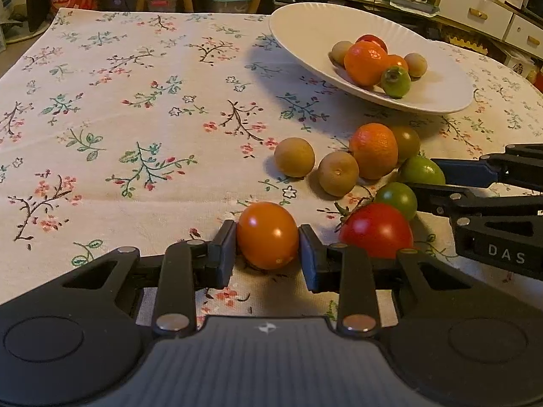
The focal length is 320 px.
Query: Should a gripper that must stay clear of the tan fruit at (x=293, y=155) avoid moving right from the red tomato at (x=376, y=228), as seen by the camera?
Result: No.
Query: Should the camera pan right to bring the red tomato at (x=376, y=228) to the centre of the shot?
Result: Yes.
